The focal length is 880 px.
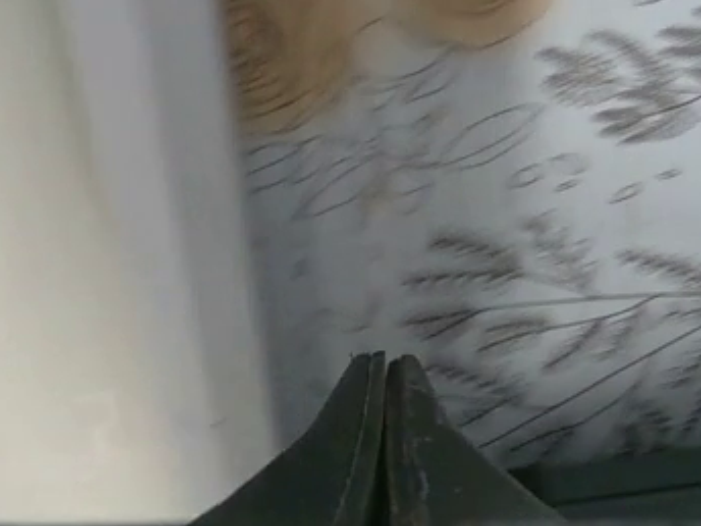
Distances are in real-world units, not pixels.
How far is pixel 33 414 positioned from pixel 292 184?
0.07 metres

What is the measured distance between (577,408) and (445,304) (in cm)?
4.4

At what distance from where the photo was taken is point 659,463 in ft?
0.63

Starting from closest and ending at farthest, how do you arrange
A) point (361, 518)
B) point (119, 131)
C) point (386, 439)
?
1. point (361, 518)
2. point (386, 439)
3. point (119, 131)

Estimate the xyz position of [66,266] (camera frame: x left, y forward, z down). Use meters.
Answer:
(0.055, 0.173, 0.001)

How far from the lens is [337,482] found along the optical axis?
89mm

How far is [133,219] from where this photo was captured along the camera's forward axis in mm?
169

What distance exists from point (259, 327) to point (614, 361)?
7.9 cm

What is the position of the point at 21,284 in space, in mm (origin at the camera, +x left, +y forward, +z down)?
(64, 174, 4)

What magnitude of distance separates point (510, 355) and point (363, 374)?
0.07m

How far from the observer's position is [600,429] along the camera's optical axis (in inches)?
8.03

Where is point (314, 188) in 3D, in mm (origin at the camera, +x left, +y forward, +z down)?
(7, 170, -14)

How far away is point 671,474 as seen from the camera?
0.619ft

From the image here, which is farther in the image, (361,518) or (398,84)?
(398,84)

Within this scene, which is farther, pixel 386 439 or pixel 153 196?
pixel 153 196

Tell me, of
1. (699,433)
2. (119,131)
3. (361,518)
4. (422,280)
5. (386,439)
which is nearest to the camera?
(361,518)

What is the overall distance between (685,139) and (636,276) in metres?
0.03

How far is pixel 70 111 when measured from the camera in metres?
0.16

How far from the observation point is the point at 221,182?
0.550 feet

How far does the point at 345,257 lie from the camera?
17.8cm

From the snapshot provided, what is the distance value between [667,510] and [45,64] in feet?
0.48

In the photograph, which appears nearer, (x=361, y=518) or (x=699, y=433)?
(x=361, y=518)

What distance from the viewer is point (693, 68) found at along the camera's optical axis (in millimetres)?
165
